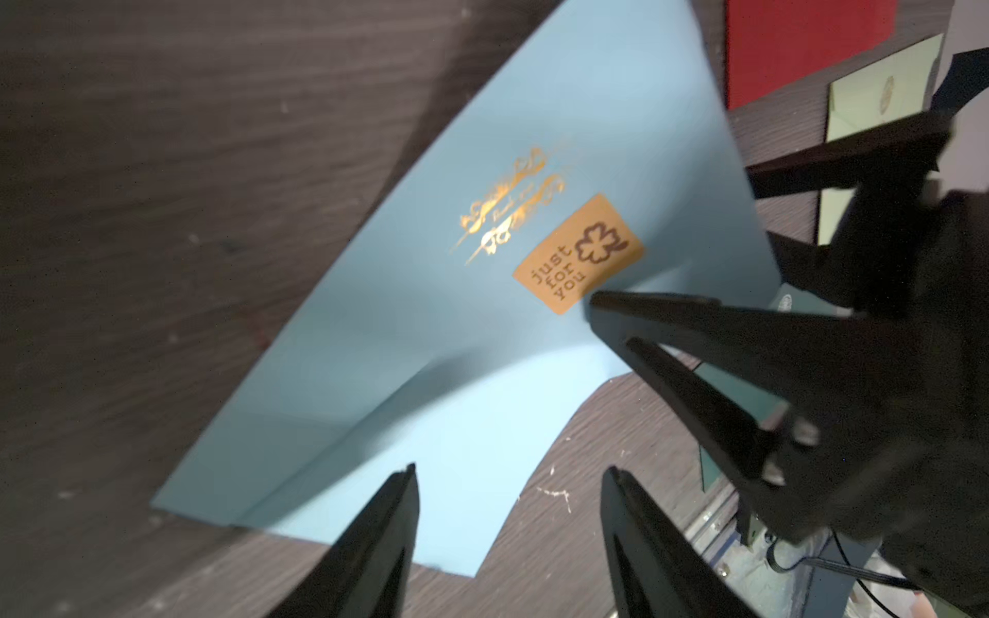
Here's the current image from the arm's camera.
Along the gripper's pointing direction, would the light blue envelope @ (424, 363) lie beyond a 6 cm advance? Write 1 for yes and 0 for no.
0
Calculate the gripper-frame translation, excluding approach, that aligns the gripper with the light blue envelope @ (424, 363). Use centimetres.
left by 2.4, then up by 2.2
